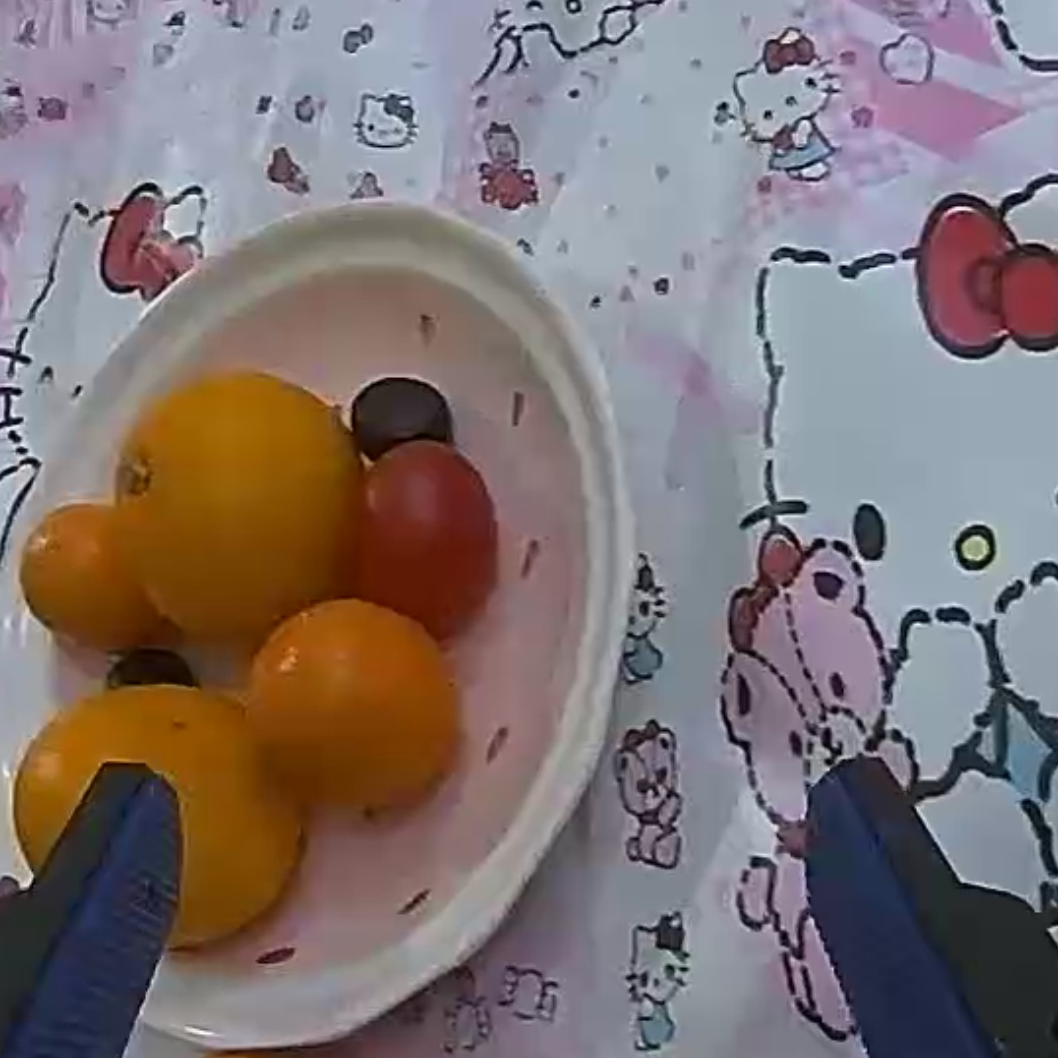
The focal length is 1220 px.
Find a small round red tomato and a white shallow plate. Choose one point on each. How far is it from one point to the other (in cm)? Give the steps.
Small round red tomato: pixel (423, 545), depth: about 25.1 cm
White shallow plate: pixel (337, 297), depth: about 29.9 cm
Difference across the image: about 6.4 cm
Depth difference = 29.9 - 25.1 = 4.8 cm
Total distance = sqrt(difference across the image^2 + depth difference^2) = sqrt(6.4^2 + 4.8^2) = 8.0 cm
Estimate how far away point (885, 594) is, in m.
0.192
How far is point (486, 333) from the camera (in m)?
0.268
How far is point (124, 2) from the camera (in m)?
0.427
